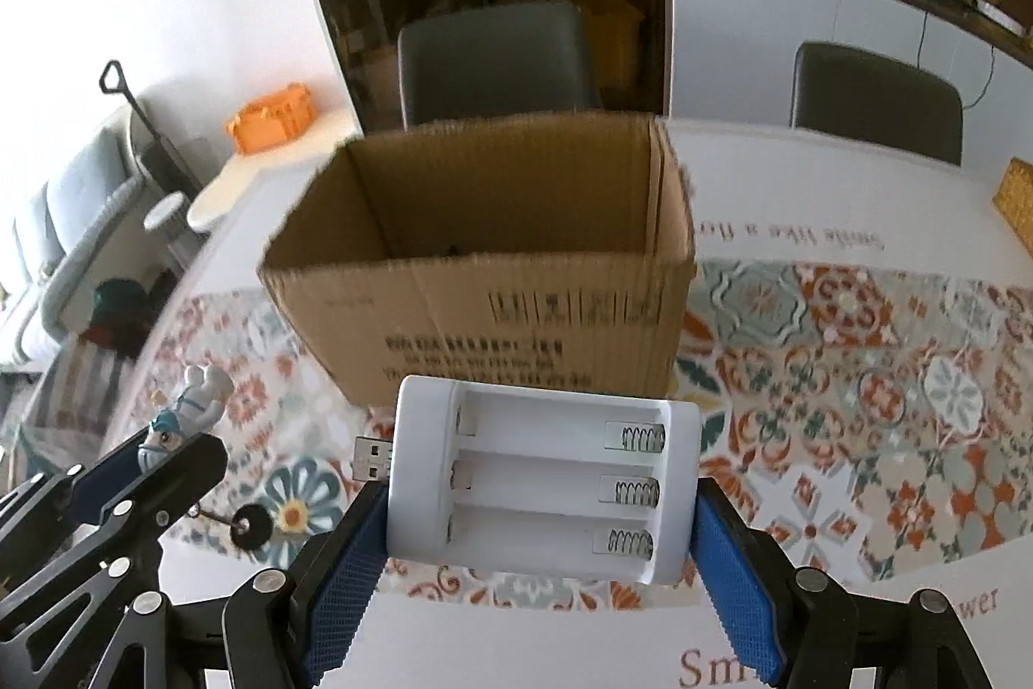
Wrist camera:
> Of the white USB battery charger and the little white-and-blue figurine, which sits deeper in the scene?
The little white-and-blue figurine.
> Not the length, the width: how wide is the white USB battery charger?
44 millimeters.
